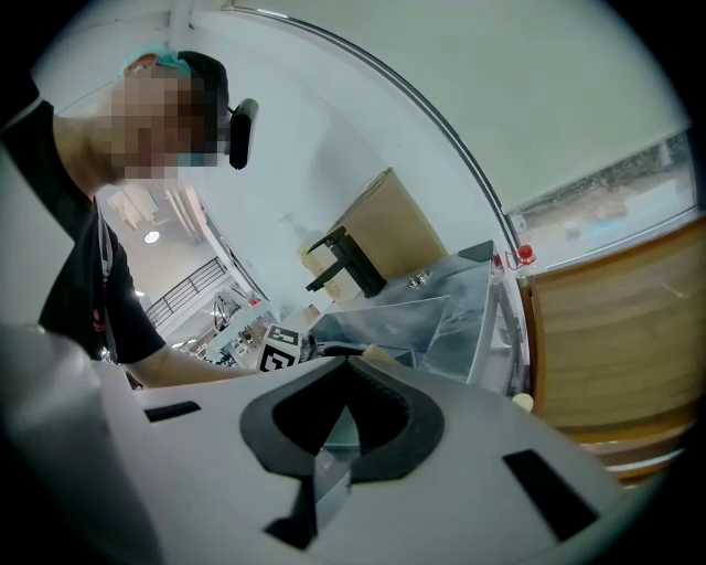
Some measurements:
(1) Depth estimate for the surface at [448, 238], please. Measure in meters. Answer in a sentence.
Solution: The surface at [448, 238] has a depth from the camera of 0.287 m.
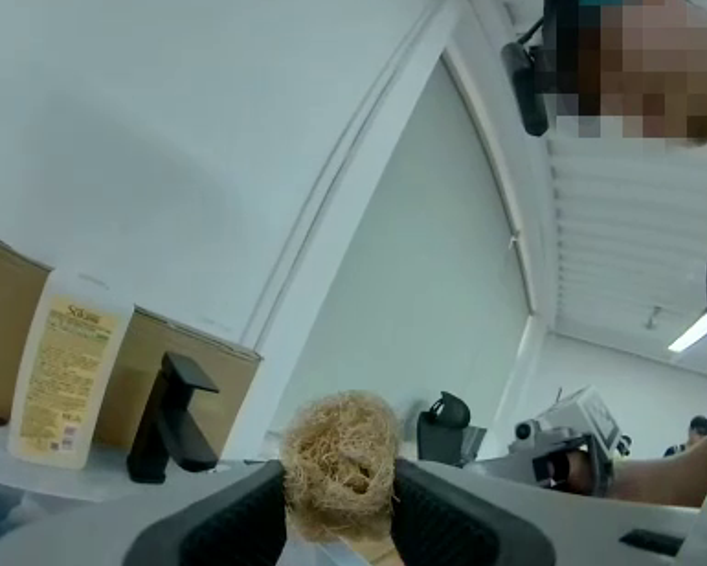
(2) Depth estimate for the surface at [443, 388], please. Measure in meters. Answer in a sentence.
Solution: The surface at [443, 388] has a depth from the camera of 1.586 m.
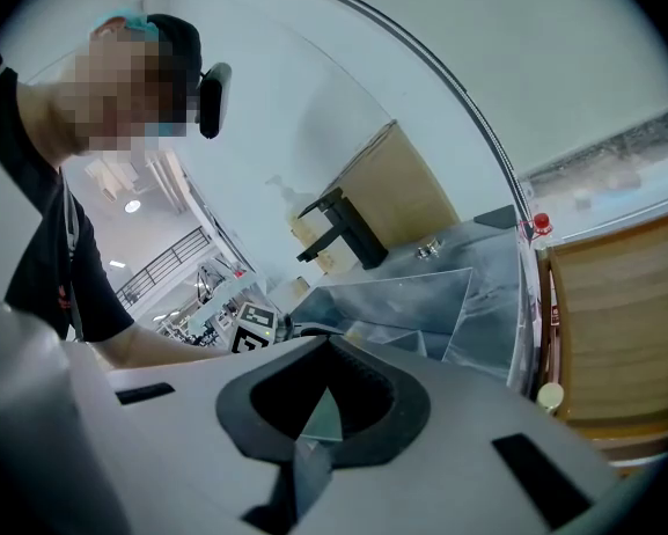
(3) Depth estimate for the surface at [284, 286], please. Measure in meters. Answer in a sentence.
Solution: The surface at [284, 286] has a depth from the camera of 1.293 m.
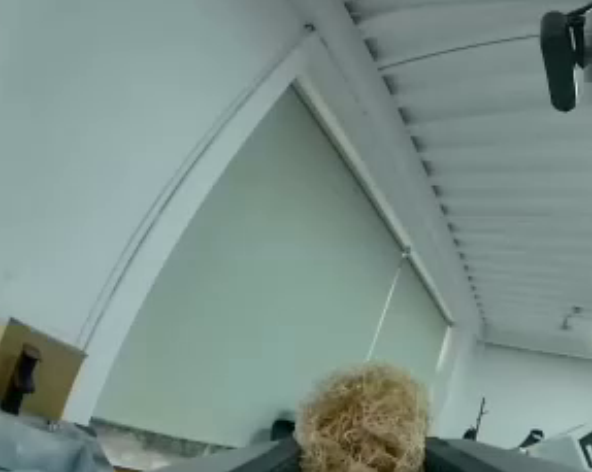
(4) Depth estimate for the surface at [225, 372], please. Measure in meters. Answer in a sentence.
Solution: The surface at [225, 372] has a depth from the camera of 1.377 m.
